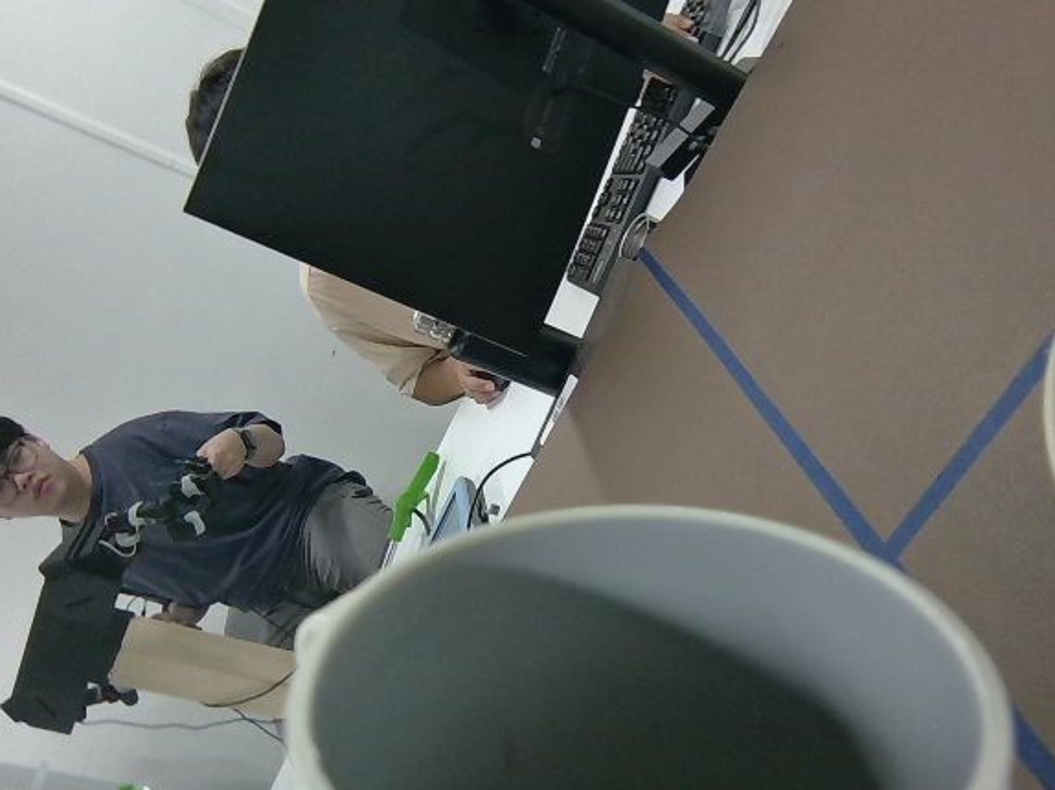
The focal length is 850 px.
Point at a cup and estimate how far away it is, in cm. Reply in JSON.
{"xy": [594, 691], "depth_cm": 15.7}
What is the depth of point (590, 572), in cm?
14.7
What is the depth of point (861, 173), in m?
0.47
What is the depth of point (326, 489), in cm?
198.2
